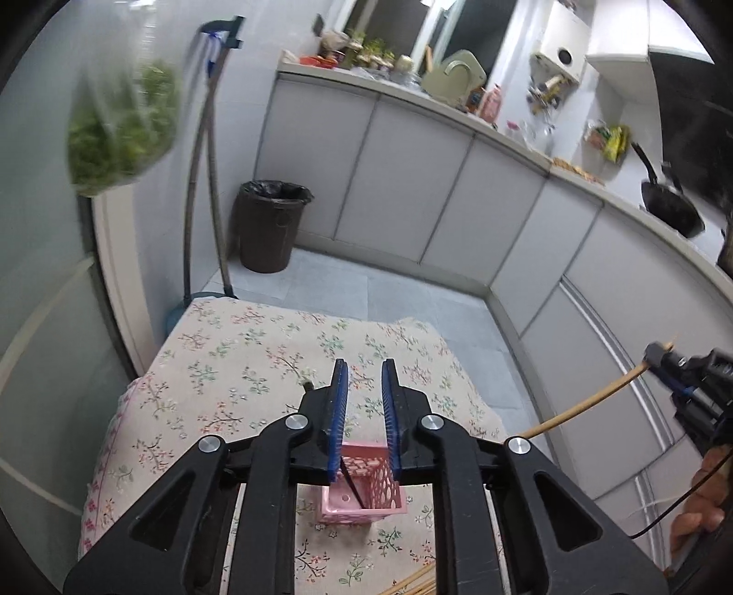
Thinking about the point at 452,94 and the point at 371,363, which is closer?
the point at 371,363

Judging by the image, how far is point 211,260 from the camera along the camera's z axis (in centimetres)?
87.6

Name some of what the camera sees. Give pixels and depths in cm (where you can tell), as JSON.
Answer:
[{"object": "floral cloth", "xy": [257, 366], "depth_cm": 39.1}, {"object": "dark chopstick", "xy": [351, 485]}]

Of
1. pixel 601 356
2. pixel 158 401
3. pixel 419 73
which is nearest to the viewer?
pixel 158 401

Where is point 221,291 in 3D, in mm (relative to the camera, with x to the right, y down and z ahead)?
(-506, -27, 889)

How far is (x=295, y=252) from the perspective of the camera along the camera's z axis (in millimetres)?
1196

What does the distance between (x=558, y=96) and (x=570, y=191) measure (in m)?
0.98

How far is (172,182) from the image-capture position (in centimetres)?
48.2

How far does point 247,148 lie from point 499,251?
1.18 metres

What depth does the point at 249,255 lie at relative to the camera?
3.237 ft

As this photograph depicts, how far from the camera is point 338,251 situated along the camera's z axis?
1.25 metres

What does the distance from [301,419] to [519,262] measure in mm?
1305

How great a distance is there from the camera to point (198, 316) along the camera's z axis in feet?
1.44

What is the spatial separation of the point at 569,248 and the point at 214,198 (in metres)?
1.13

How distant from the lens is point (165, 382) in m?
0.31

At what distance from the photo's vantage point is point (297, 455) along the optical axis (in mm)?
65

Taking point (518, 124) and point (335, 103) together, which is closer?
point (335, 103)

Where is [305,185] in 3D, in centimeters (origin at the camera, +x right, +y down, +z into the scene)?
(-25.0, -46.2, 106.7)
